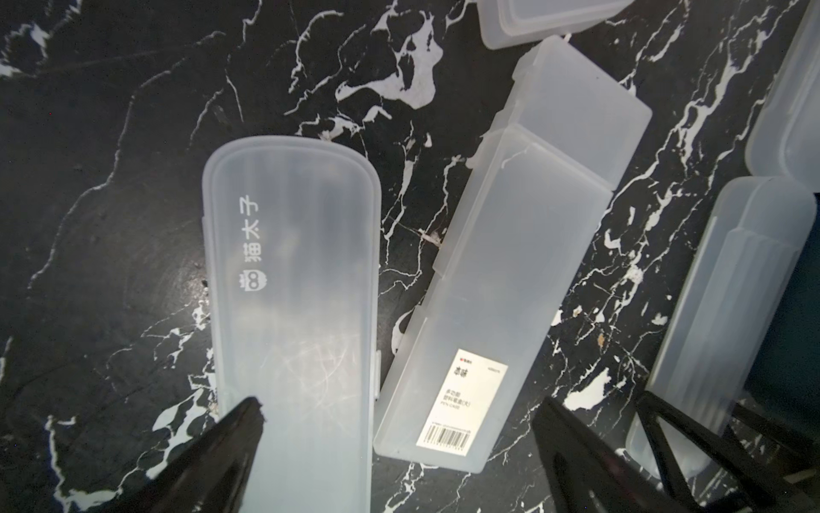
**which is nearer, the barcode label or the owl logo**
the owl logo

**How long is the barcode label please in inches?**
2.1 in

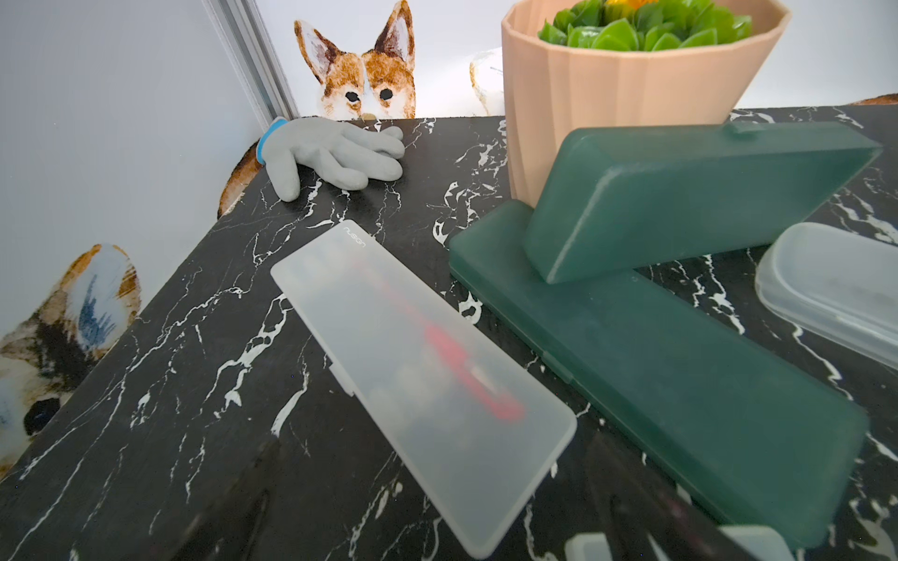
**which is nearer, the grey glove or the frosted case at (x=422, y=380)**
the frosted case

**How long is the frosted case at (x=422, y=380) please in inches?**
7.6 in

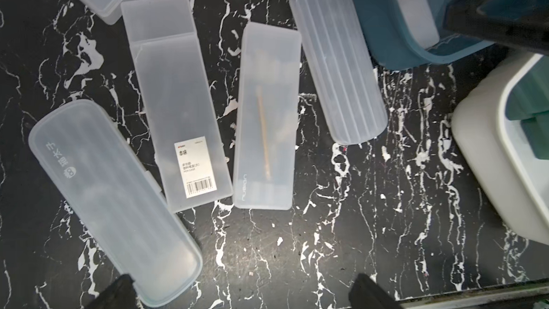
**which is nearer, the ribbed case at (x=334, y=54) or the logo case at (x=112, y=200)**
the logo case

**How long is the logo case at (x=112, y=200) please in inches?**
8.5 in

